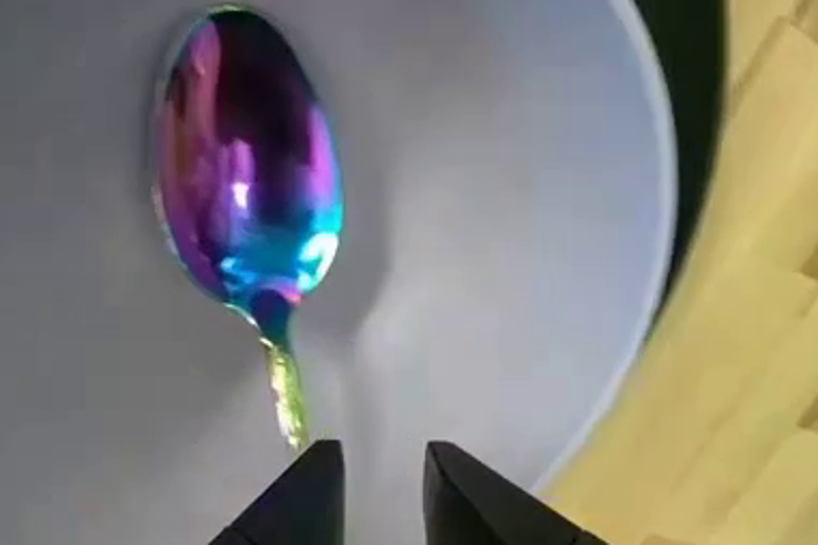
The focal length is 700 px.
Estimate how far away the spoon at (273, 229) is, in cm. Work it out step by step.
Actual size ≈ 4.3 cm
Edge pixels: (166, 229), (340, 229)
Size in pixels = 340 - 166 = 174 px
Depth = focal length * actual size / size in pixels = 700 * 4.3 / 174 = 17.3 cm
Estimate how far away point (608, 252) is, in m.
0.192
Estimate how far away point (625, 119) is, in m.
0.170
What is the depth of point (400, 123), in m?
0.195
